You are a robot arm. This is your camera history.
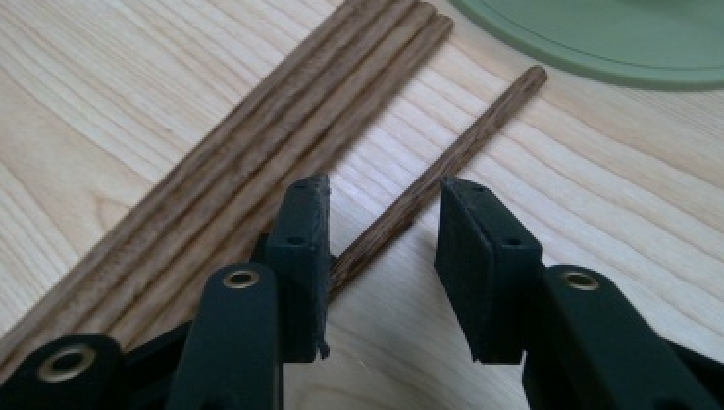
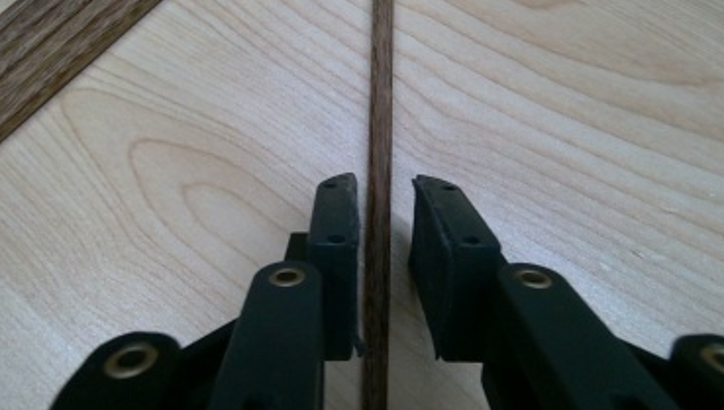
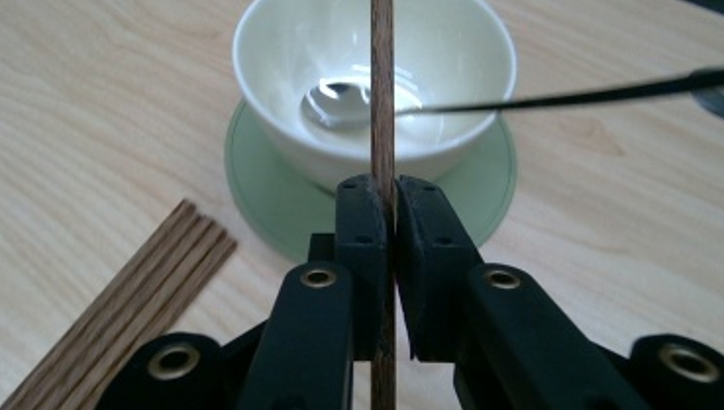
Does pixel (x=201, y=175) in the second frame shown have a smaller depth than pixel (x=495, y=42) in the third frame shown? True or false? True
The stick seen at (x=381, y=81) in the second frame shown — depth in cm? 13.1 centimetres
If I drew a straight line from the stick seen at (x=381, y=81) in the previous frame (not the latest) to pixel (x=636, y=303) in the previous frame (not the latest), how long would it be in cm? 9.2 centimetres
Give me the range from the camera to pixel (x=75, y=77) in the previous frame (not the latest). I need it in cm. 12.8 centimetres
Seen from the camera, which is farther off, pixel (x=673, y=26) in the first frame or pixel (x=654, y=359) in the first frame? Pixel (x=673, y=26) in the first frame
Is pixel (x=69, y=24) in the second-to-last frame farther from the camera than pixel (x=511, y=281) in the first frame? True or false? True
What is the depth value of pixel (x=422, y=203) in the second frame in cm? 8.9 centimetres
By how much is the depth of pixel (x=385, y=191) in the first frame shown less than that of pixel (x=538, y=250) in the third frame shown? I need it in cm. 9.7 centimetres
